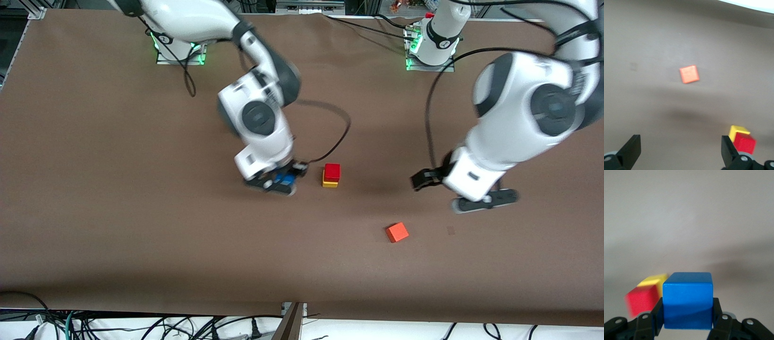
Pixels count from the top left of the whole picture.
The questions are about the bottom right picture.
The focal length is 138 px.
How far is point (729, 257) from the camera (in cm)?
33.6
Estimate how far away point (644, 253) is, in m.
0.351
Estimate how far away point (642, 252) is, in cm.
35.1
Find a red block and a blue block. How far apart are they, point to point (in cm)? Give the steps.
Red block: pixel (642, 301), depth ~ 27.2 cm
Blue block: pixel (687, 299), depth ~ 13.5 cm
Difference in the image plane ~ 11.3 cm
Depth difference = 27.2 - 13.5 = 13.7 cm
Total distance = sqrt(difference in the image plane**2 + depth difference**2) = sqrt(11.3**2 + 13.7**2) = 17.8 cm
